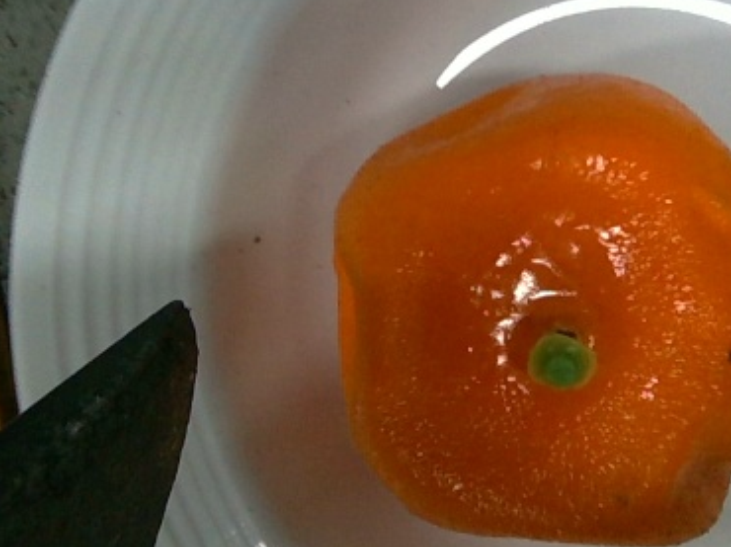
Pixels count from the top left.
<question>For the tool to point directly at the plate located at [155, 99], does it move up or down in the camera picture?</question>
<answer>up</answer>
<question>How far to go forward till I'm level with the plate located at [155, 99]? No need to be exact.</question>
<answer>2 inches</answer>
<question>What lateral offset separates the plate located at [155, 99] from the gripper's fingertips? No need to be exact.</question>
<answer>left 2 inches</answer>
